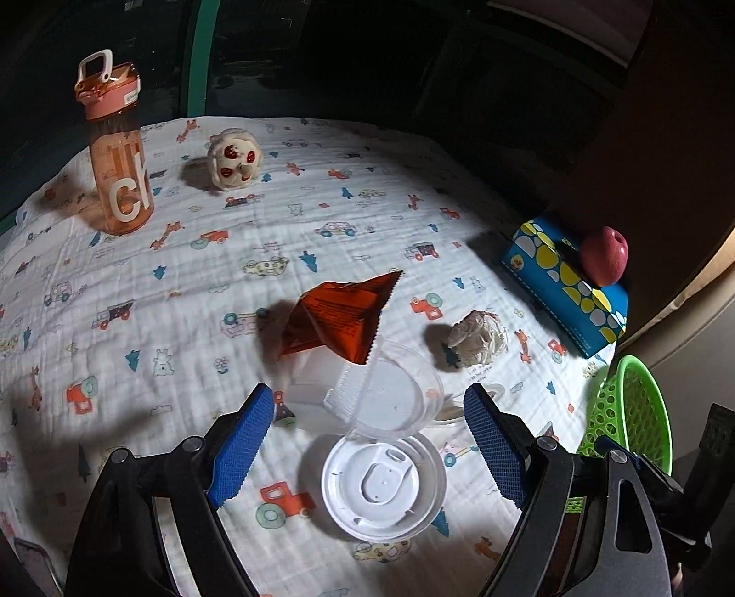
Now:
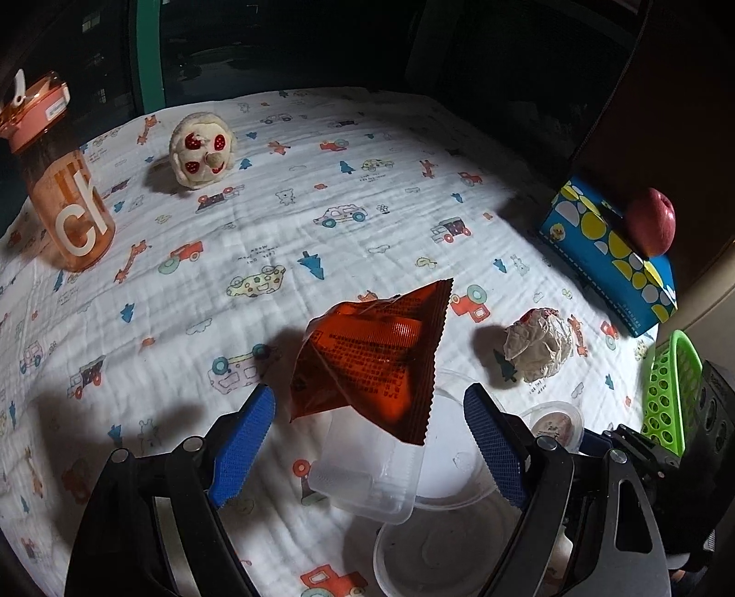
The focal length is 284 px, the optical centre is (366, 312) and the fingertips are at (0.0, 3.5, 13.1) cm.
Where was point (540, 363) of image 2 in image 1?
[476, 351]
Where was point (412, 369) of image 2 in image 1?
[366, 321]
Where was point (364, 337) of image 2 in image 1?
[337, 301]
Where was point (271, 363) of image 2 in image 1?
[269, 322]
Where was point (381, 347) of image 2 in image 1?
[348, 307]
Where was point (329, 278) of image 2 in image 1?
[320, 272]
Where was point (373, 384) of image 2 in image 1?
[339, 326]
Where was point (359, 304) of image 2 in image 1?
[338, 284]
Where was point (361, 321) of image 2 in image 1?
[337, 292]
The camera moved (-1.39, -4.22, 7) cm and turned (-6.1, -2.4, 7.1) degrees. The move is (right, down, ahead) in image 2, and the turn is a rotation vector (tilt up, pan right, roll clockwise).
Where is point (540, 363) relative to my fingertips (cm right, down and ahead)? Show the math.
In image 1: (476, 351)
Lens distortion: too large to triangulate
Estimated depth: about 17.8 cm
Right of the camera: about 12.8 cm
Down from the camera: about 3.8 cm
From the fingertips = (right, down, depth) - fingertips = (12.8, 3.8, 17.8) - (0.0, 3.5, 13.1) = (12.8, 0.3, 4.7) cm
Between the fingers? no
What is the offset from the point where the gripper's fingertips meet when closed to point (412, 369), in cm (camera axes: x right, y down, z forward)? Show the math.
In image 1: (366, 321)
Lens distortion: small
With the camera's turn undone = (366, 321) rotated by (6.1, 2.4, -7.1) degrees = (377, 290)
Disparity in y = 290 - 369 = -79 px
Pixels from centre = 290 - 312 = -22 px
Depth = (focal length * move down - pixels from centre * move ahead) / disparity = (284 * (-4.22) - (-22) * 7) / (-79) = (-1198.48 - (-154)) / (-79) = -1044.48 / (-79) = 13.2 cm
Right of the camera = (x - centre x) * depth / focal length = (412 - 366) * 13.2 / 284 = 2.1 cm
Down from the camera = (y - centre y) * depth / focal length = (369 - 312) * 13.2 / 284 = 2.6 cm
From the fingertips = (right, down, depth) - fingertips = (2.1, 2.6, 13.2) - (0.0, 3.5, 13.1) = (2.1, -0.9, 0.1) cm
Between the fingers? maybe
